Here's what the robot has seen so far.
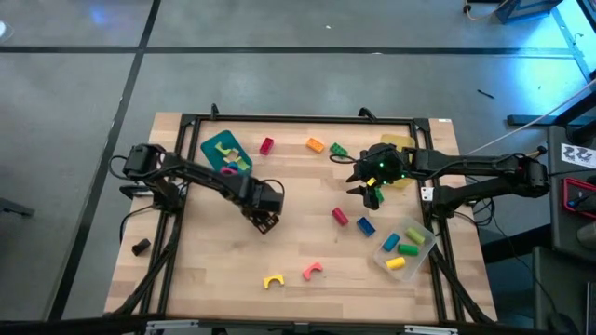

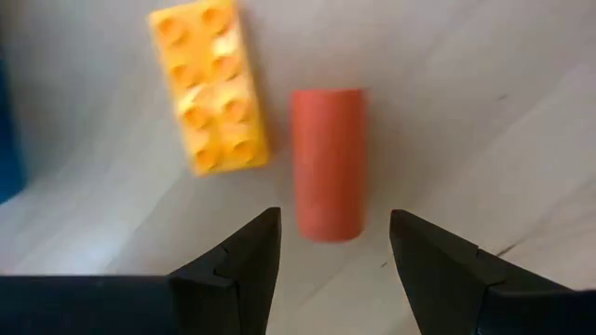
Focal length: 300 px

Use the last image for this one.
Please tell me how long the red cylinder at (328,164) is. close to 6.0 cm
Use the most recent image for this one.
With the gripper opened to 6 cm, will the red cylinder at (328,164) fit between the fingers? Yes
